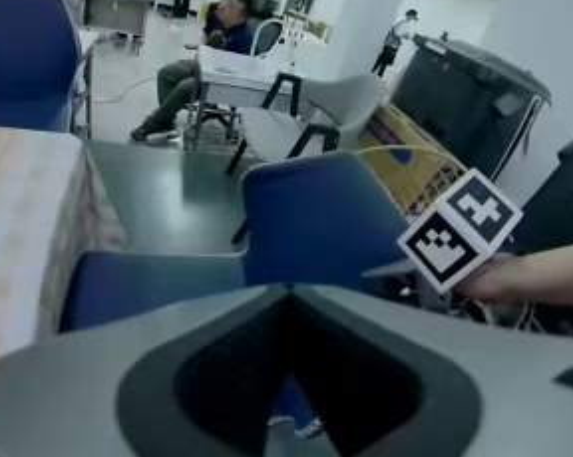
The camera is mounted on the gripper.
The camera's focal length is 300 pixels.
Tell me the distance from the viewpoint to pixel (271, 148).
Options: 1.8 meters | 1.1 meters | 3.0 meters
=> 1.1 meters
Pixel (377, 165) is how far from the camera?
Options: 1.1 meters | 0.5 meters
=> 1.1 meters
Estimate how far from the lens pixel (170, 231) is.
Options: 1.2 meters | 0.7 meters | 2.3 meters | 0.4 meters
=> 1.2 meters
